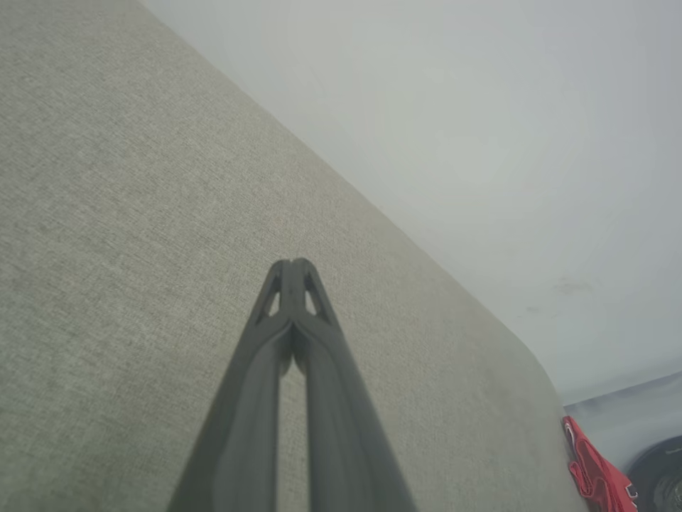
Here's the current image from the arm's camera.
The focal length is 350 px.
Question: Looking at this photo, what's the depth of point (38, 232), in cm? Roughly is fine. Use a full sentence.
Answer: Seen from the camera, point (38, 232) lies at a depth of 15 cm.

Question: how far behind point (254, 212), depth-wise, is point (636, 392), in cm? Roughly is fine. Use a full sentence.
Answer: From the camera, point (636, 392) is more distant than point (254, 212) by 75 cm.

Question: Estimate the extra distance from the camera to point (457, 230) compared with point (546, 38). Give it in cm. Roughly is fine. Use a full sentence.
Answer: The distance from the camera to point (457, 230) exceeds that to point (546, 38) by 22 cm.

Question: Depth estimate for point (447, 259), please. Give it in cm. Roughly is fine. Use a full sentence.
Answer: Point (447, 259) is at a depth of 80 cm.

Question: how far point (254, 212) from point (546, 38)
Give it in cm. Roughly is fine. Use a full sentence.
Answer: distance from point (254, 212) to point (546, 38) is roughly 54 cm

